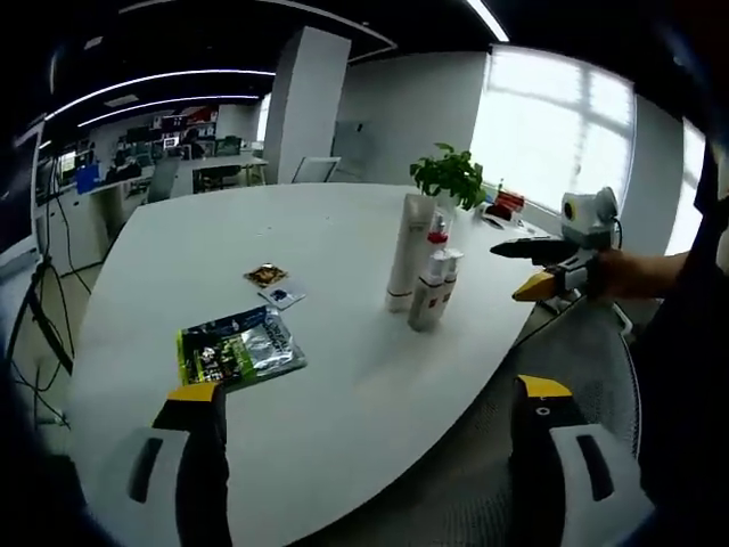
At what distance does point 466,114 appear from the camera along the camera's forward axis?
2098 mm

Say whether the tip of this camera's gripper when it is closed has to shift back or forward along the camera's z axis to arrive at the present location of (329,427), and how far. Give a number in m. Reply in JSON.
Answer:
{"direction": "forward", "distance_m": 0.081}

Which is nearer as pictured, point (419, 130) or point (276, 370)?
point (276, 370)

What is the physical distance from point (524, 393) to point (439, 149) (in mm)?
2898

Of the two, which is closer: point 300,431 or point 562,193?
point 300,431

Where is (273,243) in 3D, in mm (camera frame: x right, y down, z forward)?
(-226, -69, 533)

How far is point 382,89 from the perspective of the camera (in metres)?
2.695

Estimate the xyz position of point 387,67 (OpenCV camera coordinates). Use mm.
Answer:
(254, -2936, 2522)

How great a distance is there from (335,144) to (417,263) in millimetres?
3836

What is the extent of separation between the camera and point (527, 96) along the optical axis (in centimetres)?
156.6

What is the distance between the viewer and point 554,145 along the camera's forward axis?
5.184 feet

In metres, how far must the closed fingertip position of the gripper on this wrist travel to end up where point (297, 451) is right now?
0.144

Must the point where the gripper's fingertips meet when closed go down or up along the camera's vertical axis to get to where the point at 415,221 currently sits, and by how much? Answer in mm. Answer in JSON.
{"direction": "up", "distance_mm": 120}

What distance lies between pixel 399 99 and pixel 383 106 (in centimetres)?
27.7

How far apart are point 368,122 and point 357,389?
11.731 ft

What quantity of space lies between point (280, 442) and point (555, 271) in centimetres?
33.2

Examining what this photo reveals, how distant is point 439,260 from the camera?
0.306 meters

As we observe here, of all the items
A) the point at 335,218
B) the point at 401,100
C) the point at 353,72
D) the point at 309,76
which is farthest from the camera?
the point at 353,72

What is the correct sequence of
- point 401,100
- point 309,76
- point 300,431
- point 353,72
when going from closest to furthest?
point 300,431 < point 309,76 < point 401,100 < point 353,72

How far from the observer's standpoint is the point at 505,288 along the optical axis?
0.533 m

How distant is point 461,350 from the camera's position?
33.3 centimetres

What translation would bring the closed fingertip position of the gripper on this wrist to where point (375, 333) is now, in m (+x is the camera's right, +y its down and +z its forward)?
(0.010, 0.037, 0.216)

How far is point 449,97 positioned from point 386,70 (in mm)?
1175

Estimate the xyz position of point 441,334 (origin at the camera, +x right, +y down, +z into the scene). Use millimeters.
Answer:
(112, 97, 359)

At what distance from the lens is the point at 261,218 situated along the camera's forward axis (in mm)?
667

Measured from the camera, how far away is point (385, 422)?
0.221 meters

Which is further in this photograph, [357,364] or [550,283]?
[357,364]
